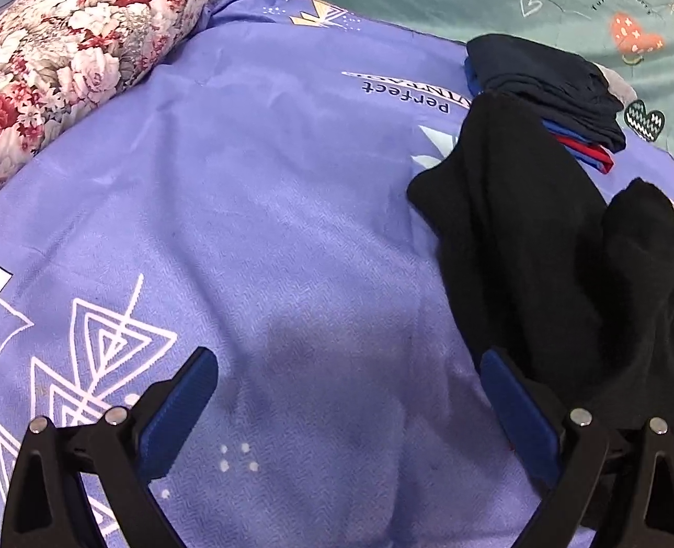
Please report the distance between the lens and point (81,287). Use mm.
161
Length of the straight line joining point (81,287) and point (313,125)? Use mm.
239
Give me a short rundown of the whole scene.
Two gripper fingers with blue pads reach in from the bottom over a blue-purple printed fabric. A rumpled black cloth lies on the right, with a stack of folded dark, blue and red fabric behind it. A floral fabric item sits at the upper left, and a greenish printed fabric shows at the top right.
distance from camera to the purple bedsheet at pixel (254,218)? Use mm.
212
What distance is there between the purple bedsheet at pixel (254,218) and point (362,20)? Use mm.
464
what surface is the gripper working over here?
It's over a blue-purple printed fabric that looks like bedding.
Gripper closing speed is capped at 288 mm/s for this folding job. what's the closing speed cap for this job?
288 mm/s
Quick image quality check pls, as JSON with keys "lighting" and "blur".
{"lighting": "even, adequate", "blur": "slight softness"}
